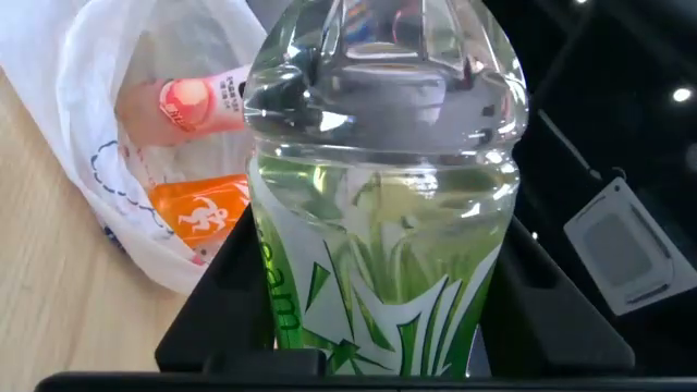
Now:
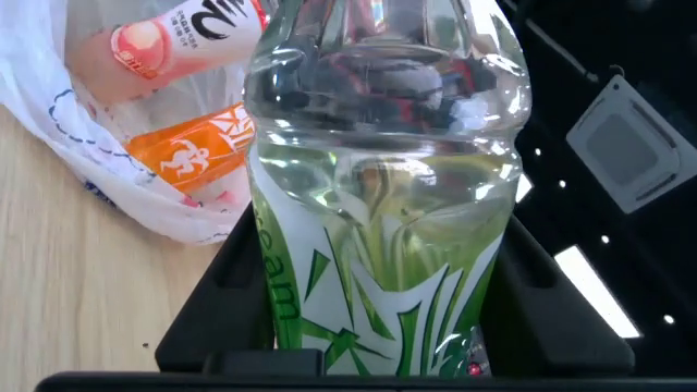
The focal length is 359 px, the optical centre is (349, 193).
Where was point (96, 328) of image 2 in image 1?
hidden
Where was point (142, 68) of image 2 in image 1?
[182, 120]
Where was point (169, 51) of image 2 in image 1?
[211, 110]
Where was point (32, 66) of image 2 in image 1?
[87, 117]
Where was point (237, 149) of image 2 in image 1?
hidden
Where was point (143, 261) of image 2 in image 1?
[138, 312]
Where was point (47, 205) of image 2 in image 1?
[65, 252]
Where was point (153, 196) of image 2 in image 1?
[164, 250]
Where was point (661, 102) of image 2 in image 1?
[659, 212]
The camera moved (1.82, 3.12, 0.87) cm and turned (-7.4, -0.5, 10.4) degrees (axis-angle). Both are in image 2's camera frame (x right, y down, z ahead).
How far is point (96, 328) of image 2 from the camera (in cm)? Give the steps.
Same point in image 1: hidden, so can't triangulate
Estimated depth ≈ 21.0 cm
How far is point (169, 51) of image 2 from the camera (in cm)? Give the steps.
Same point in image 1: (211, 110)
Lens distortion: small
With the camera's turn undone = (211, 110) rotated by (7.4, 0.5, -10.4) degrees = (193, 87)
Shift in y = 87 - 51 = 36 px
Pixels from centre = 87 - 193 = -106 px
Depth = (focal length × move down - pixels from centre × move ahead) / shift = (359 × 3.12 - (-106) × 0.87) / 36 = (1120.08 - (-92.22)) / 36 = 1212.3 / 36 = 33.7 cm
